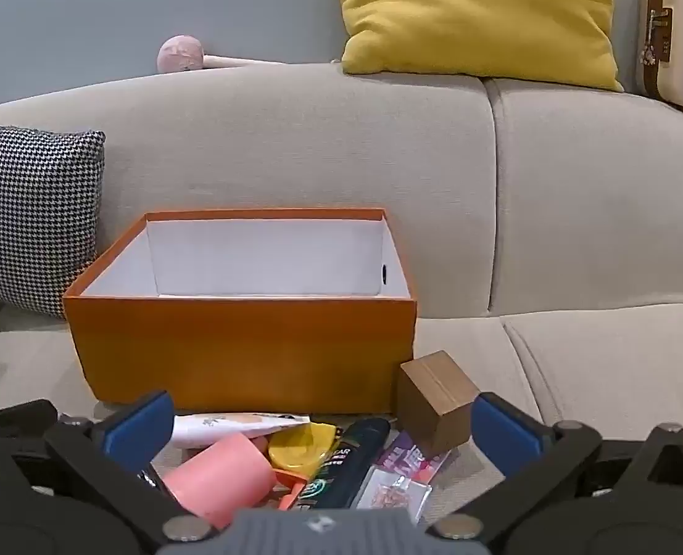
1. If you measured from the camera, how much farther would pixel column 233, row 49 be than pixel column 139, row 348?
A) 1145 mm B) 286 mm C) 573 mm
B
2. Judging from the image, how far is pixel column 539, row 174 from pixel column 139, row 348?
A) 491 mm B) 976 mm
A
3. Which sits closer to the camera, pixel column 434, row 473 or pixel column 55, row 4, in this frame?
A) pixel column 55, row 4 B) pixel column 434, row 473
B
